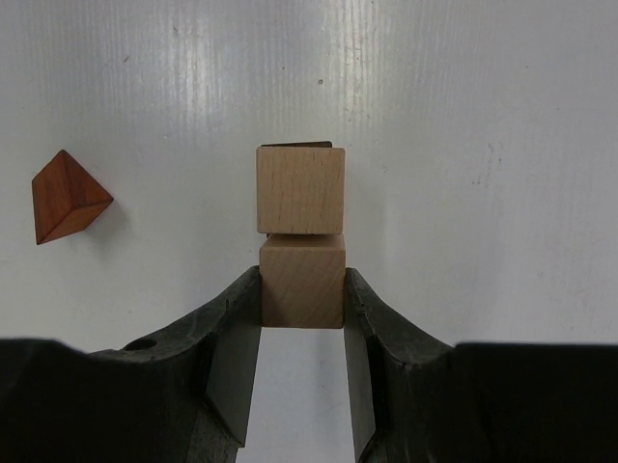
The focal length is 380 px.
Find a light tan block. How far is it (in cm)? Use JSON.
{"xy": [301, 267], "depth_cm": 13.3}
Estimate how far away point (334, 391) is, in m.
0.257
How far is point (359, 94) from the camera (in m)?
0.221
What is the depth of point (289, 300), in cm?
13.6
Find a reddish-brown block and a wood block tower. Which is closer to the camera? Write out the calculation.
Reddish-brown block: pixel (70, 198), depth ≈ 19.5 cm
Wood block tower: pixel (299, 176), depth ≈ 12.7 cm
Depths: 12.7 < 19.5
Closer to the camera: wood block tower
